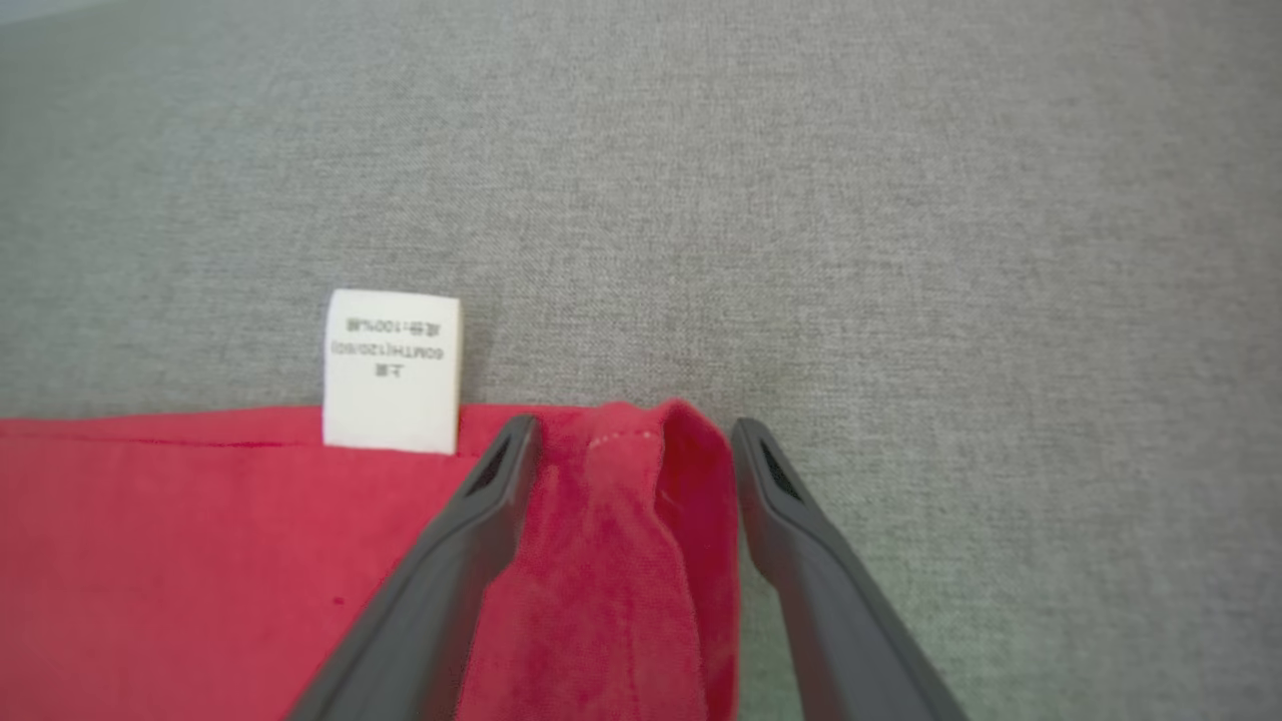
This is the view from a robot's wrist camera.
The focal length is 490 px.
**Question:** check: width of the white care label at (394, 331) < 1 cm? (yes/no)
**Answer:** no

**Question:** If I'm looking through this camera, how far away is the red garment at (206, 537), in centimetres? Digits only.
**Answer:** 10.2

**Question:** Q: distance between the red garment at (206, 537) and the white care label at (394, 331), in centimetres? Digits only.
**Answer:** 6.1

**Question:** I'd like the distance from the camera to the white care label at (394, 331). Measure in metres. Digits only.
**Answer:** 0.099

